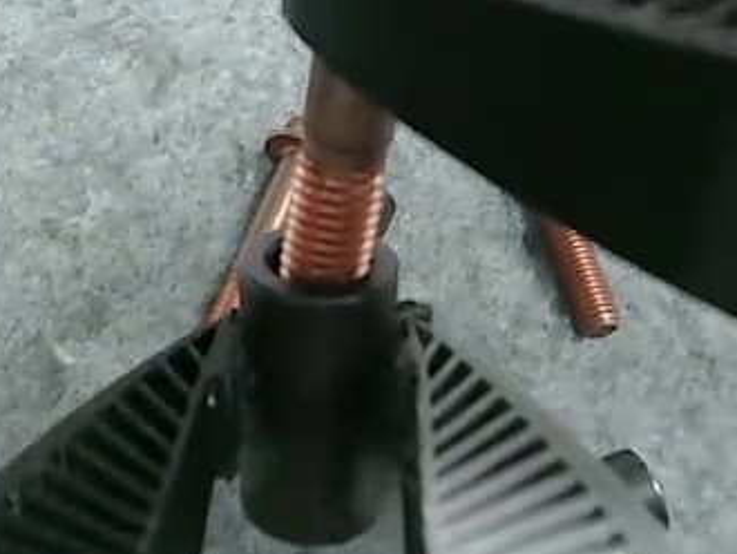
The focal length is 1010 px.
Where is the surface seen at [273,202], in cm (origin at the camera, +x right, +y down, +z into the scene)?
(-2.4, -1.9, 25.4)

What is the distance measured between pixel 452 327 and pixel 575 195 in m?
0.170

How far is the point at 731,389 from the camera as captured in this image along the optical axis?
0.758ft

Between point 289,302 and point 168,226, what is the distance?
0.145 m

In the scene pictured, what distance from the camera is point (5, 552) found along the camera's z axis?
3.48 inches

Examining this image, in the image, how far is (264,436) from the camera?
0.410 ft

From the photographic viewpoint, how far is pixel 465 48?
0.076 m

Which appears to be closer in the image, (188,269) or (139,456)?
(139,456)

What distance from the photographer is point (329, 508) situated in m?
0.129

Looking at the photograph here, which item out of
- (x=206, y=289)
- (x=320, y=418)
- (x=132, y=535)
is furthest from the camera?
(x=206, y=289)

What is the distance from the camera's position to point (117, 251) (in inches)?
9.76

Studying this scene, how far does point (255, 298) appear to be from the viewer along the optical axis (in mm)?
118

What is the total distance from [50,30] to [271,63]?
0.228 ft

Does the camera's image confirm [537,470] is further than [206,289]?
No

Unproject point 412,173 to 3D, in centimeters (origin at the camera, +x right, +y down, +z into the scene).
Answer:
(1.1, -2.7, 26.4)

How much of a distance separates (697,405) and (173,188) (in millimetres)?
136

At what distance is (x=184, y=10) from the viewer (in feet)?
0.976

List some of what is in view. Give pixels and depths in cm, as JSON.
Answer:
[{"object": "black sleeve", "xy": [313, 432], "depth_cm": 12.3}]
